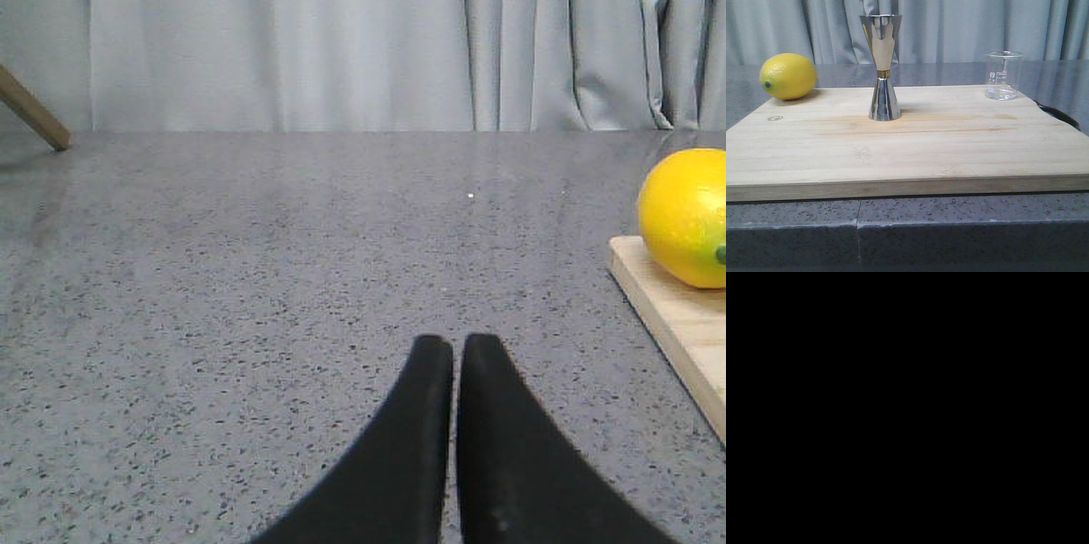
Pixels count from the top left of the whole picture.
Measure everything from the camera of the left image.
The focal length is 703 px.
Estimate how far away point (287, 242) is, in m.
0.444
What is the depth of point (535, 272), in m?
0.403
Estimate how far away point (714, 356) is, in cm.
28.6
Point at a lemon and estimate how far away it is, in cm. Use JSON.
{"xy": [713, 218], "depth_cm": 30.7}
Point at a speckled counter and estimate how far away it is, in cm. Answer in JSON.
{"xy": [287, 284], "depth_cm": 38.5}
